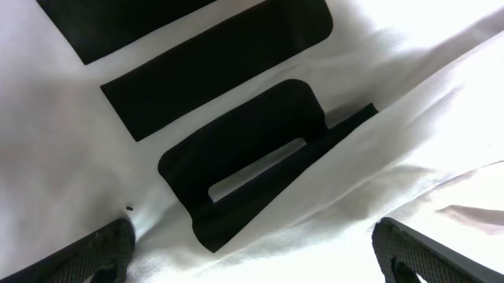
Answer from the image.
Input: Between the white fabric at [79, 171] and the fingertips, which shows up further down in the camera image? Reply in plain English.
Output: In the camera image, the fingertips appear further down.
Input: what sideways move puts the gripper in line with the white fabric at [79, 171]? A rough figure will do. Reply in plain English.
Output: The lateral shift required before the jaws line up with the white fabric at [79, 171] is 6 centimeters to the left.
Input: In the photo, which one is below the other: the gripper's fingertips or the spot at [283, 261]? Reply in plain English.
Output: In the photo, the spot at [283, 261] is below the gripper's fingertips.
